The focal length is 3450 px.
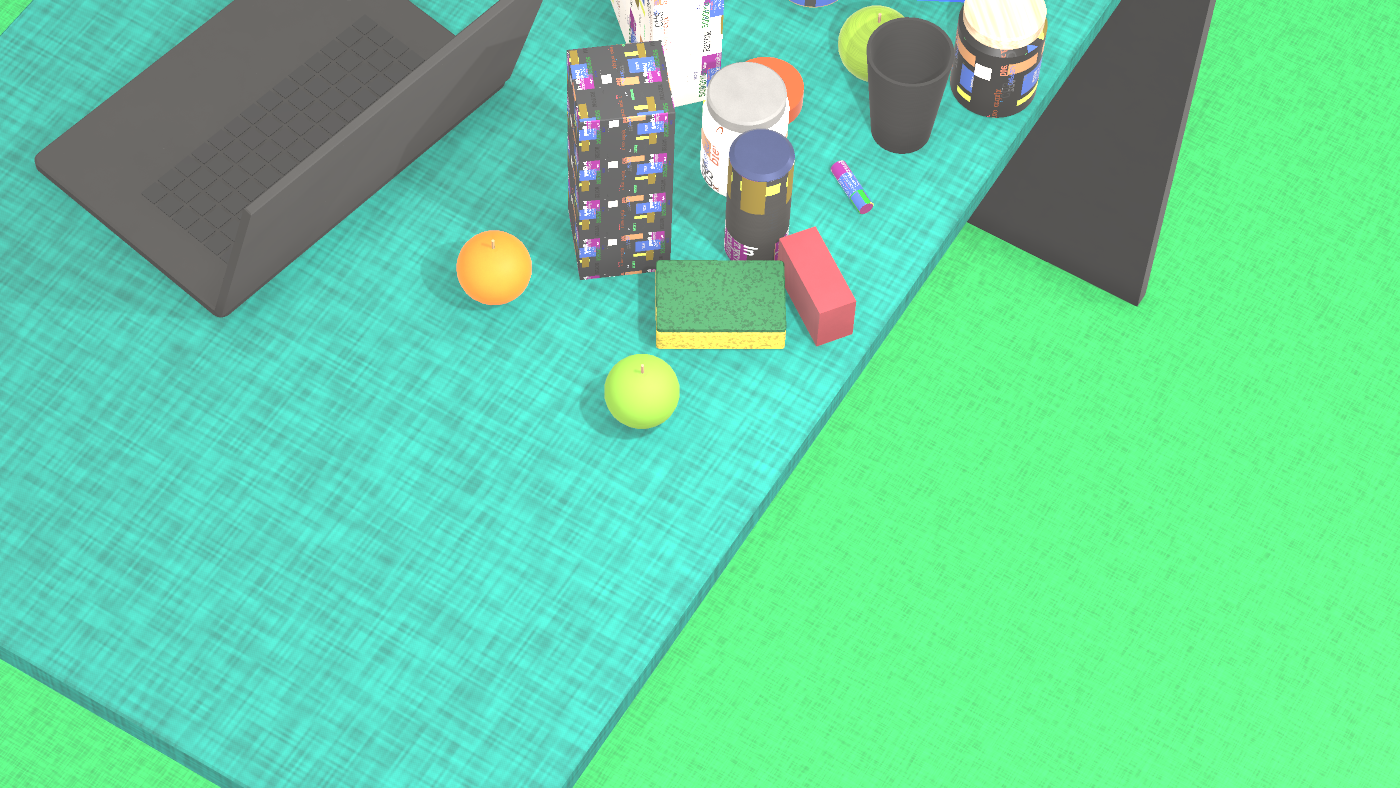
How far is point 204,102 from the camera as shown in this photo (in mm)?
2935

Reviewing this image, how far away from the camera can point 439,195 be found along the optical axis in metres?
2.904

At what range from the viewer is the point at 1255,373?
3.797 meters

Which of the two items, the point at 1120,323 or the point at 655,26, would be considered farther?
the point at 1120,323

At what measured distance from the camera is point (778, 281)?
2.828 metres

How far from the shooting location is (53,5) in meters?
3.003

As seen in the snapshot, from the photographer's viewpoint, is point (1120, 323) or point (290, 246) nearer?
point (290, 246)

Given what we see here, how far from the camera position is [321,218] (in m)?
2.824

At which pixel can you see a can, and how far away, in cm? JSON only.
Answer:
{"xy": [758, 194], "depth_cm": 277.5}

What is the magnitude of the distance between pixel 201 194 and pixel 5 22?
122.6cm

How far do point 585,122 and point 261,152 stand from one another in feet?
1.186

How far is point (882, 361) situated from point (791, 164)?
1.042 metres

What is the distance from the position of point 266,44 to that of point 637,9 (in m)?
0.328

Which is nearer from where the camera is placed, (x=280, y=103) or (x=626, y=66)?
(x=626, y=66)

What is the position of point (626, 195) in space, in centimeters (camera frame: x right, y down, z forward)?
(-5.9, -15.9, 277.0)

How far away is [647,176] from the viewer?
2.752 metres

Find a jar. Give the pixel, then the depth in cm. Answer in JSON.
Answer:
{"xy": [998, 55], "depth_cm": 288.6}

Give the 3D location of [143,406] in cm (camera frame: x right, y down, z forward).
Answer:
(-44.9, 1.0, 278.4)

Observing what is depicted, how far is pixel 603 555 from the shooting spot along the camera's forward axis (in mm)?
2720
